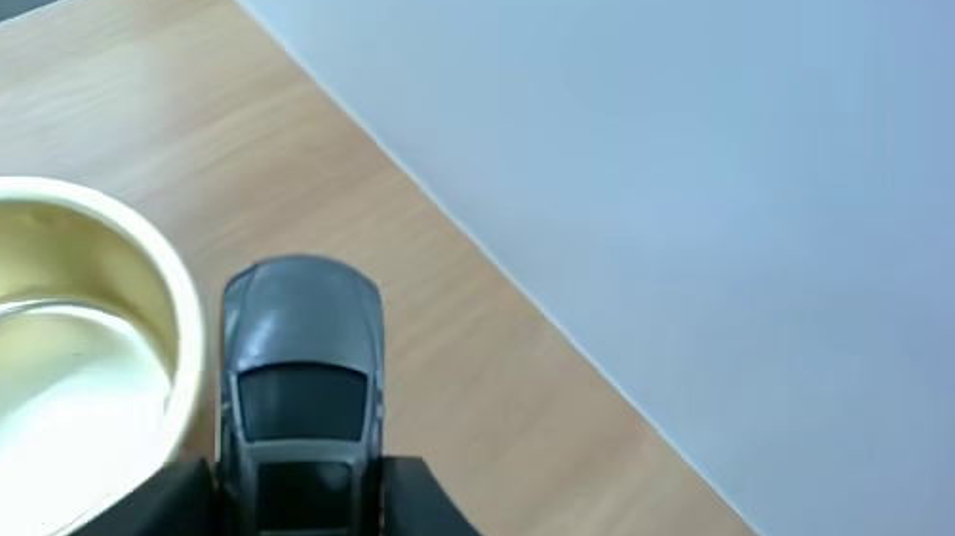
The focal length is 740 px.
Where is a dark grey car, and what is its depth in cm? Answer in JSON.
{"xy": [303, 453], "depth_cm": 10.7}
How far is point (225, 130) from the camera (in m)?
0.417
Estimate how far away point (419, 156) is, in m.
0.391
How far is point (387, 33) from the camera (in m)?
0.352
